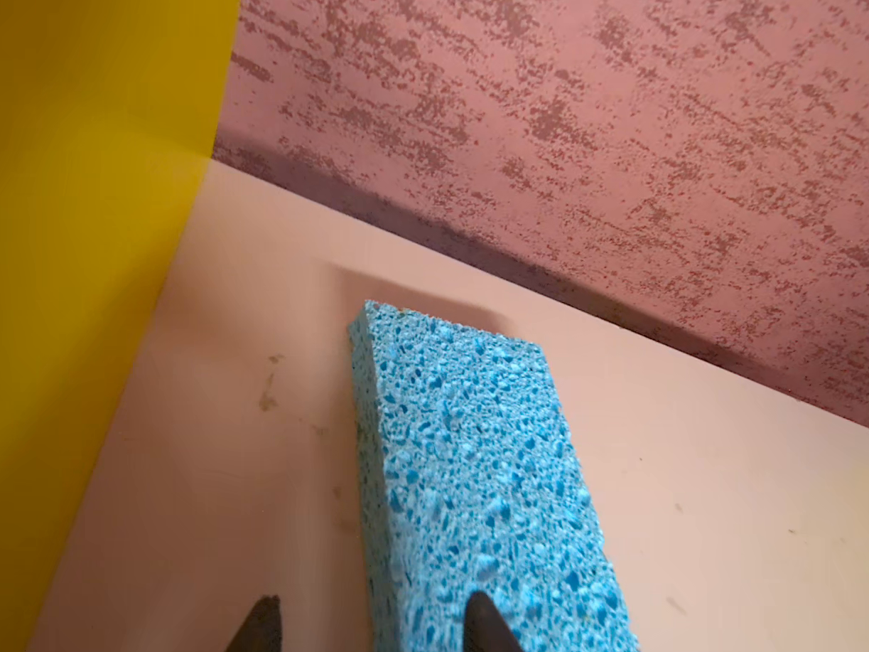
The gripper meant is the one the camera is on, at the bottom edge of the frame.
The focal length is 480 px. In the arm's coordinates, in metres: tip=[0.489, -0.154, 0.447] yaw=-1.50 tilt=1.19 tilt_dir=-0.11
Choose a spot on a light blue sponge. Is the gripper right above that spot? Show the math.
Light blue sponge: pixel (479, 514)
Spot straight below the gripper: (324, 648)
Offset right in the picture ≈ 0.037 m
Offset up in the picture ≈ 0.029 m
Picture right, in the arm's axes = (cos(yaw), sin(yaw)) = (cos(-1.50), sin(-1.50)) = (0.071, -0.997)
Picture up, in the arm's axes = (-sin(yaw), cos(yaw)) = (0.997, 0.071)
Move = offset right × picture right + offset up × picture up = 0.037 × (0.071, -0.997) + 0.029 × (0.997, 0.071) = (0.032, -0.035) m
New position = tip + move = (0.489, -0.154) + (0.032, -0.035) = (0.521, -0.189) m
Distance to move = √(0.032² + (-0.035)²) = 0.047 m
Lined up (within 0.02 m)? 0.047 ≥ 0.02, so no
